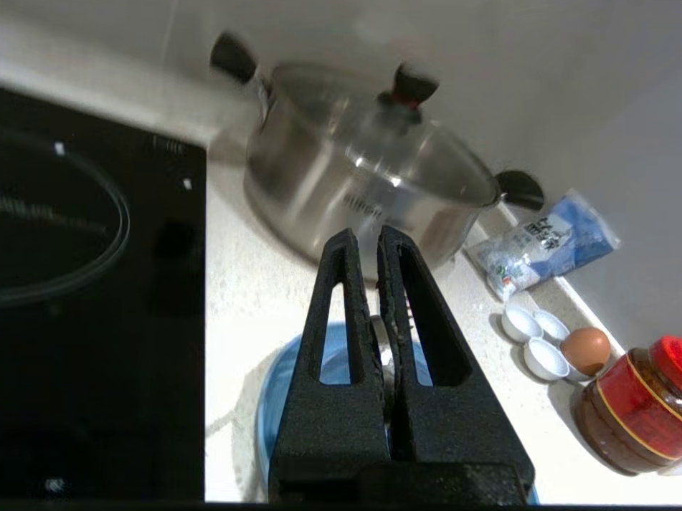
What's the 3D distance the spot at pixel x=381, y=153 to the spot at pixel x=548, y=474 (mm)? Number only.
324

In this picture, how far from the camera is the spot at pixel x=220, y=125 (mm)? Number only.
578

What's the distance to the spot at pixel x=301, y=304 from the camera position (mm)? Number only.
405

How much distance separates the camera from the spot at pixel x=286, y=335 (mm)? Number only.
365

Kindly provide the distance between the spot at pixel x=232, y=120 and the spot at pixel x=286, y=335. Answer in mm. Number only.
334

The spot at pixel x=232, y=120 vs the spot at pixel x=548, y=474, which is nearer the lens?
spot at pixel x=548, y=474

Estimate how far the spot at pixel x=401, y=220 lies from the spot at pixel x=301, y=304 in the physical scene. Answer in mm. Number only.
118

